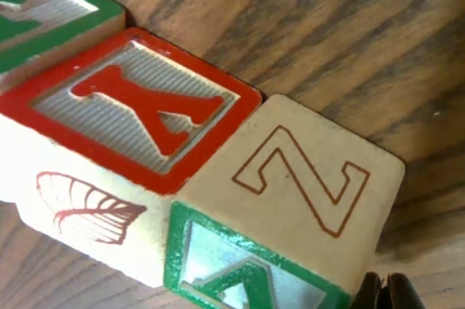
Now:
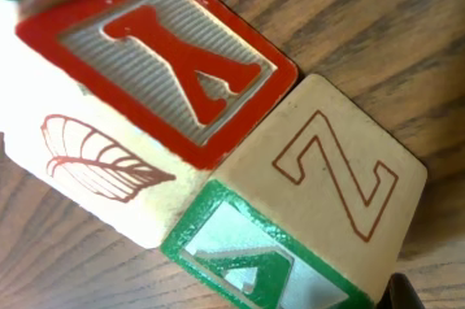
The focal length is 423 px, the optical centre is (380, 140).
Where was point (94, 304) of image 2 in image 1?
out of view
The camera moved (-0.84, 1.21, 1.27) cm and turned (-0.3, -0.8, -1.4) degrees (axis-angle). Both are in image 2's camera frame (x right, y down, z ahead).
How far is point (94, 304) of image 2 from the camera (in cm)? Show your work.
Match in image 1: out of view, so can't triangulate
Depth ≈ 19.6 cm
